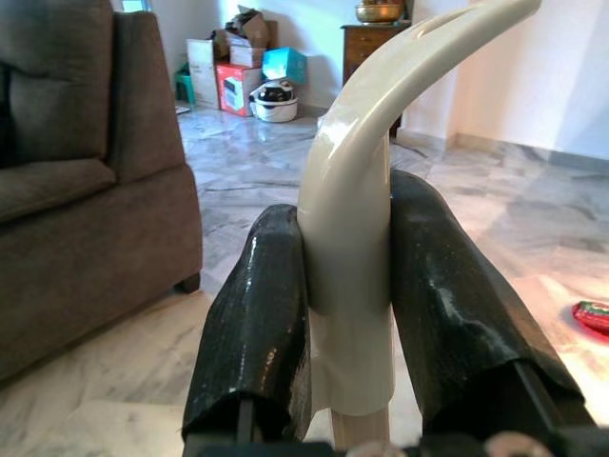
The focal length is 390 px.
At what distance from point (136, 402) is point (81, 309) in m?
0.258

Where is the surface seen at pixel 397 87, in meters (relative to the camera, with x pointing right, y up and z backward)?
(0.015, 0.022, -0.064)

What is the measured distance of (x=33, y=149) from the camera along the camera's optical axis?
2.818 ft

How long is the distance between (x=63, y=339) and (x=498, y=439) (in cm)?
109.9

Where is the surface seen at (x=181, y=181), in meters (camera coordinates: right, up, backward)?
(-0.320, 0.108, -1.012)

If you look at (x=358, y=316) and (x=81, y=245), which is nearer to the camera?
(x=358, y=316)

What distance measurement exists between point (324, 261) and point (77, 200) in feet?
3.047

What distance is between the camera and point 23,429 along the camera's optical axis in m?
0.867

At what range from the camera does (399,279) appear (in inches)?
2.93

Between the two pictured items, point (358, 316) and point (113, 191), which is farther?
point (113, 191)

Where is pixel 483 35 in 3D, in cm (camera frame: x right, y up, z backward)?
(2.8, 2.9, -6.1)

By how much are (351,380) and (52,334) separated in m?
1.041

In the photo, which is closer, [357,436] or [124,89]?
[357,436]

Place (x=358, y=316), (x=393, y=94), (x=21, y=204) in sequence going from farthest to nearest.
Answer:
(x=21, y=204)
(x=358, y=316)
(x=393, y=94)

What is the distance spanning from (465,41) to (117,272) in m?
1.042

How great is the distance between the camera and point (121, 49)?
87.0cm

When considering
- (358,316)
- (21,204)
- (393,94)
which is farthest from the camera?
(21,204)

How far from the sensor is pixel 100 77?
0.853 metres

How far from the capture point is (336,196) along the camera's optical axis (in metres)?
0.071

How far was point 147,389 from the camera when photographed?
3.086 ft

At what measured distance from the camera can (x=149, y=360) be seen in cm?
101.9

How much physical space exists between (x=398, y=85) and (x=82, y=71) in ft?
3.137

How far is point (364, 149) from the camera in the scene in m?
0.069
